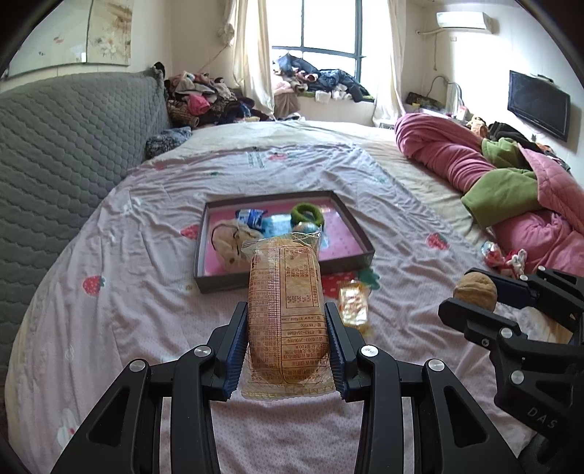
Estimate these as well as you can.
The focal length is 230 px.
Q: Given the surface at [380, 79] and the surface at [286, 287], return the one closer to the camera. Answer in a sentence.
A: The surface at [286, 287] sits closer.
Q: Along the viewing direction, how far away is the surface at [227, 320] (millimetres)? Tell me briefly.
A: About 299 millimetres from the camera.
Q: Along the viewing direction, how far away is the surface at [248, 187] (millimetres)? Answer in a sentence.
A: It's 580 millimetres away.
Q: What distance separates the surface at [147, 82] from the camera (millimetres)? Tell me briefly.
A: Maybe 964 millimetres.
